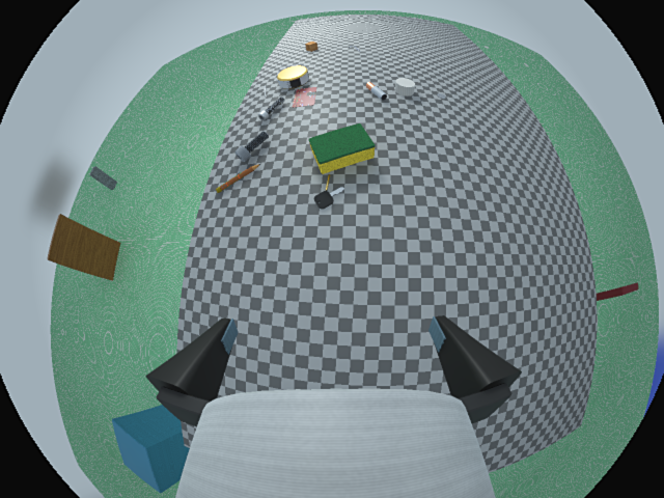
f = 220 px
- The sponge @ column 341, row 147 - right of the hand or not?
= yes
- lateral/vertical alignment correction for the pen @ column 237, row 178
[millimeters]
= left: 182, up: 31
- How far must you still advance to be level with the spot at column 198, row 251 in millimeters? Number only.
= 254
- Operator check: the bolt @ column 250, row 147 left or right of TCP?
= left
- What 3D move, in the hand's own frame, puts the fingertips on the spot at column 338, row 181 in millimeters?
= right: 12, up: 23, forward: 310
